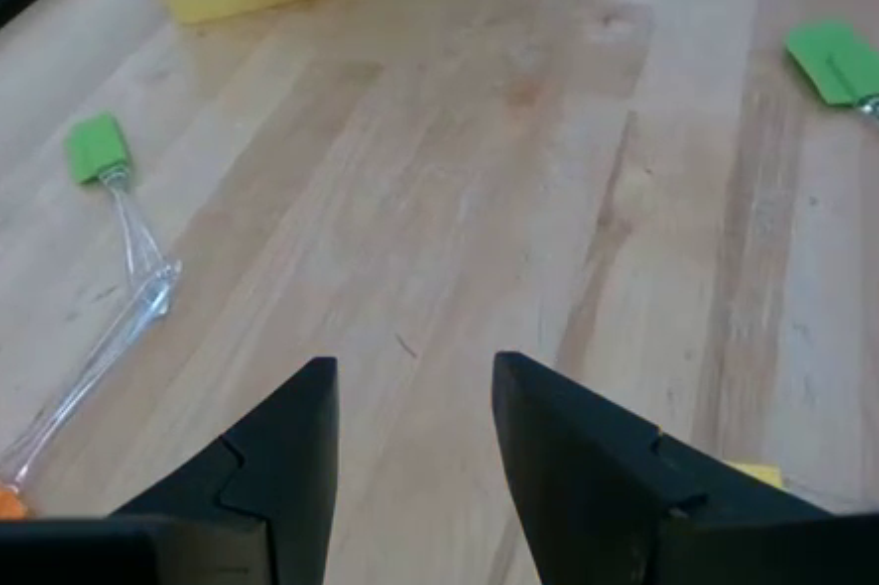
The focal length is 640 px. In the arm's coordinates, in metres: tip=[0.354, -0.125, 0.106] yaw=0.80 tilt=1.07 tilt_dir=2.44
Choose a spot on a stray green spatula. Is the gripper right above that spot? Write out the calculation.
Stray green spatula: at (854, 78)
Where the gripper would land: (435, 577)
Gap right in the picture ≈ 0.211 m
Gap up in the picture ≈ 0.201 m
Picture right, in the arm's axes = (cos(yaw), sin(yaw)) = (cos(0.80), sin(0.80)) = (0.697, 0.717)
Picture up, in the arm's axes = (-sin(yaw), cos(yaw)) = (-0.717, 0.697)
Move = gap right × picture right + gap up × picture up = 0.211 × (0.697, 0.717) + 0.201 × (-0.717, 0.697) = (0.003, 0.291) m
Goal = tip + move = (0.354, -0.125) + (0.003, 0.291) = (0.357, 0.166) m
Distance to move = √(0.003² + 0.291²) = 0.291 m
Lined up (within 0.02 m)? 0.291 ≥ 0.02, so no
